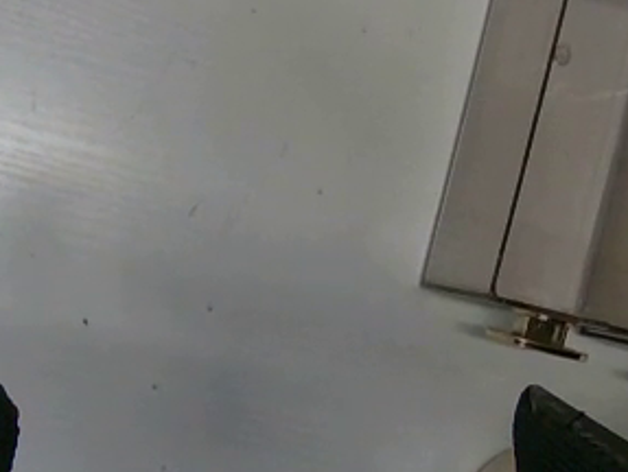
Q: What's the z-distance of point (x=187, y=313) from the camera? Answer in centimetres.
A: 32.5cm
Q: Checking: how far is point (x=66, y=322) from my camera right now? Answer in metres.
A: 0.311m
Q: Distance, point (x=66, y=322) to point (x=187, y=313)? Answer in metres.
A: 0.045m
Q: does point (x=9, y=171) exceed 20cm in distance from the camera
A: Yes
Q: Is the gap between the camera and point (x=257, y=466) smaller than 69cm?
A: Yes
